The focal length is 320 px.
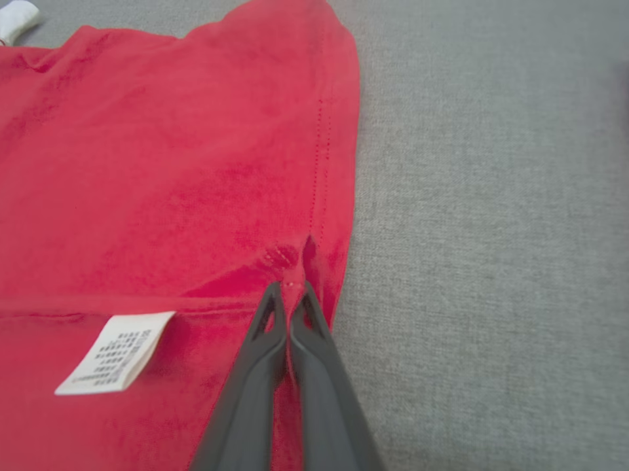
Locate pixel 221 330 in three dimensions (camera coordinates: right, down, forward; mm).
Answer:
(-36, 36, 119)

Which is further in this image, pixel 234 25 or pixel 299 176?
pixel 234 25

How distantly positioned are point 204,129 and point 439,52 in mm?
123

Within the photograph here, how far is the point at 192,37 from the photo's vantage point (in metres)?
0.19

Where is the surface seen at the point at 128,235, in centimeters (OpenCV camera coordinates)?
(-8.4, 0.0, 13.9)

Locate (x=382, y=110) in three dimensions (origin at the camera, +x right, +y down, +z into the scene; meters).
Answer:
(0.031, -0.057, 0.157)

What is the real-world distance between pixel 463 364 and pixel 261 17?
7.38 inches

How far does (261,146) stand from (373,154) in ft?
0.16

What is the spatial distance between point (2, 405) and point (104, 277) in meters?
0.07

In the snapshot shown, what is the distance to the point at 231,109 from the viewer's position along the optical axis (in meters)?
0.16

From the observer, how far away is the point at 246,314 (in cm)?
11.9

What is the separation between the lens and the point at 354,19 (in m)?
0.19

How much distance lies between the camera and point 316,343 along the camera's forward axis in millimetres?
75

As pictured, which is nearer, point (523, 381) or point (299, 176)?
point (523, 381)

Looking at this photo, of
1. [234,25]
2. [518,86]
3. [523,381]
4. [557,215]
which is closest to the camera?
[523,381]

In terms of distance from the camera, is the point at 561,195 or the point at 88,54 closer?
the point at 561,195

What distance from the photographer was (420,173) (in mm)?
140

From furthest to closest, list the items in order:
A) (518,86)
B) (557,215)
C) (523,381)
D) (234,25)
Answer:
(234,25) → (518,86) → (557,215) → (523,381)

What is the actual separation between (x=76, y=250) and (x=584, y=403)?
0.20m

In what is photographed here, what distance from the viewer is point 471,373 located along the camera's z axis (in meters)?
0.11

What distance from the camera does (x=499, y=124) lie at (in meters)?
0.15

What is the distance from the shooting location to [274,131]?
0.493 feet

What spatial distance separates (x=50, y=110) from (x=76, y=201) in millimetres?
75
